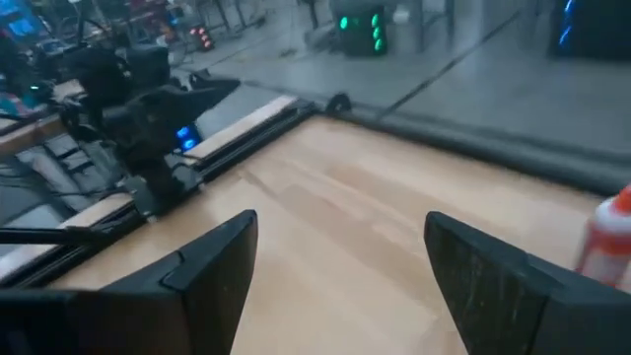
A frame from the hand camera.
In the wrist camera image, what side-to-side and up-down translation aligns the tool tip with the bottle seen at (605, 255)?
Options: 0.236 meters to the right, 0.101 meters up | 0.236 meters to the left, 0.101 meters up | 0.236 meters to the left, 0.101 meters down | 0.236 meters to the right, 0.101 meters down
0.236 meters to the right, 0.101 meters down
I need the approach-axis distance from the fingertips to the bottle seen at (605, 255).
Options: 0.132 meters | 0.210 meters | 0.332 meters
0.132 meters
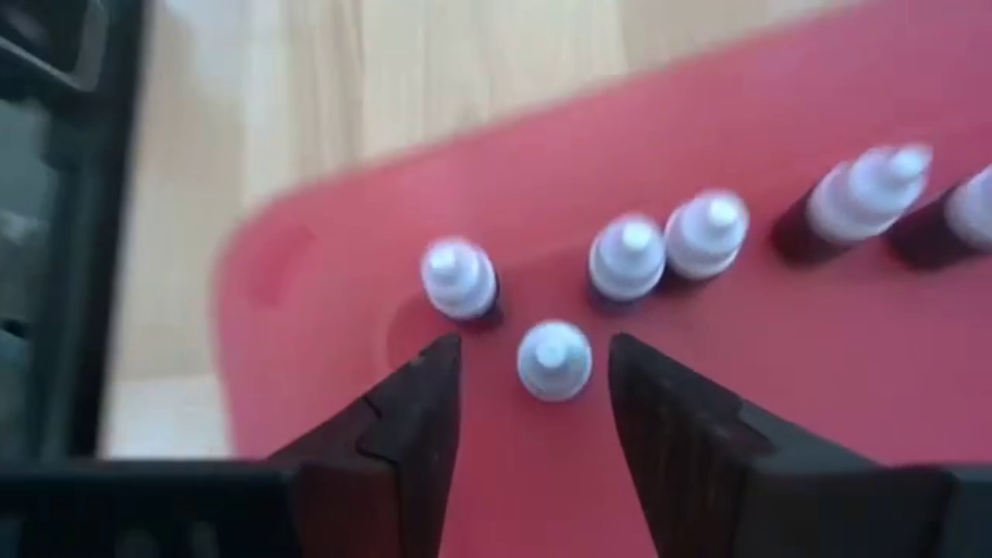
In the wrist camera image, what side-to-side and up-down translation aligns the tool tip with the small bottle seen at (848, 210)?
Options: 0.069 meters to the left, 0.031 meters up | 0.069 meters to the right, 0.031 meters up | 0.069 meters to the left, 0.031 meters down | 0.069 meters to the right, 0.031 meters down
0.069 meters to the right, 0.031 meters up
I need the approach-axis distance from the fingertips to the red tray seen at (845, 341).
0.029 meters
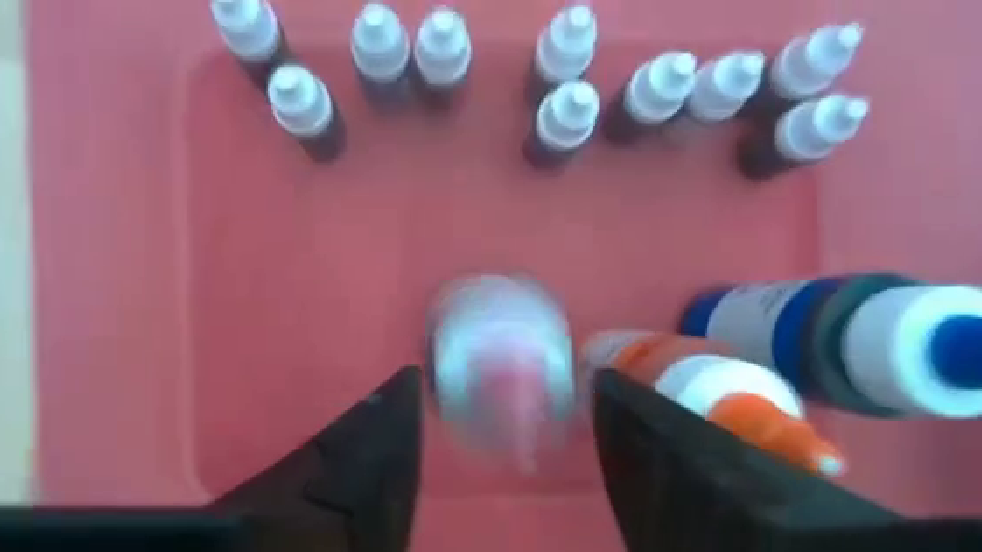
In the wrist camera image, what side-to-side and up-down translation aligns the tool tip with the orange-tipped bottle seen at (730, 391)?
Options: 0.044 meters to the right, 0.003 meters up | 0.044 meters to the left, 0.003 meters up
0.044 meters to the right, 0.003 meters up
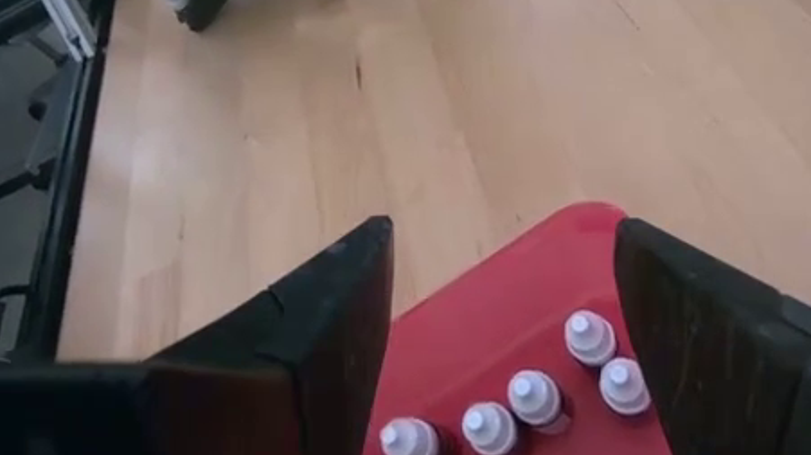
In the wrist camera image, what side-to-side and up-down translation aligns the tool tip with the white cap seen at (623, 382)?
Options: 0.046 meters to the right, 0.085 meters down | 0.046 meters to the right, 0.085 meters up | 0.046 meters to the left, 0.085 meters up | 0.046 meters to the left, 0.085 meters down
0.046 meters to the right, 0.085 meters down
